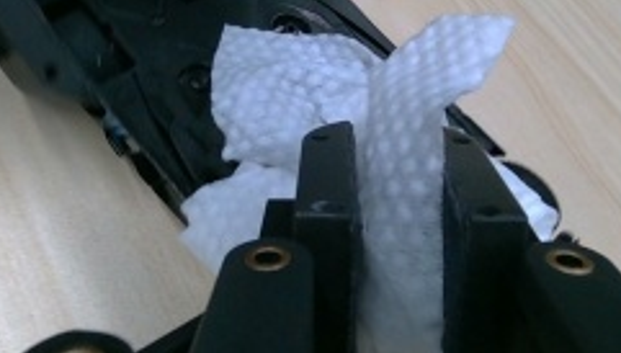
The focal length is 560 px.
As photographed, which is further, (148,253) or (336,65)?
(148,253)

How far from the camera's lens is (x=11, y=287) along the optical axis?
128 millimetres

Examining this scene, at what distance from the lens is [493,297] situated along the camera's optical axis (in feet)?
0.236

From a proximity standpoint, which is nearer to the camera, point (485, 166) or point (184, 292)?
point (485, 166)

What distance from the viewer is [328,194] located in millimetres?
75

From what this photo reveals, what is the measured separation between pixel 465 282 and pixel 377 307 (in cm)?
1.6

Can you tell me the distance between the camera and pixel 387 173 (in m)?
0.087

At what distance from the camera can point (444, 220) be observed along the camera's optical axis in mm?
81

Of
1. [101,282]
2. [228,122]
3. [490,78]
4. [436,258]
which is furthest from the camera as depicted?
[490,78]

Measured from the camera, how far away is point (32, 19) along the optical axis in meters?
0.113

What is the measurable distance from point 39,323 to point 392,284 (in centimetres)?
8.5

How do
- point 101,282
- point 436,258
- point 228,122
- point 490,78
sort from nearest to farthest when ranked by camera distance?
point 436,258 → point 228,122 → point 101,282 → point 490,78

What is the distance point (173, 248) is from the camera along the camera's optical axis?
13.9 cm

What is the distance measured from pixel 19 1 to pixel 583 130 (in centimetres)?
17.0

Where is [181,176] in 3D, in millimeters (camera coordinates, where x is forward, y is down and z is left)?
(103, 0, 23)

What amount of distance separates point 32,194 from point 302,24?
7.9cm

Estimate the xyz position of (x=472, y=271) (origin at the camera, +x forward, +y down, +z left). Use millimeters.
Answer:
(71, 12, -20)

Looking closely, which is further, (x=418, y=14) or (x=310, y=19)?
(x=418, y=14)

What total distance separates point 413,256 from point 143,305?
75 mm

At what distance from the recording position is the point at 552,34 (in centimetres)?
20.6

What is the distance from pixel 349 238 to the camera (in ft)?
0.232

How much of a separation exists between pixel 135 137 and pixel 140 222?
0.027m

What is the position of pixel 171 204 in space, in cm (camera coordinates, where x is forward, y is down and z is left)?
(13.4, 0.6, 3.3)
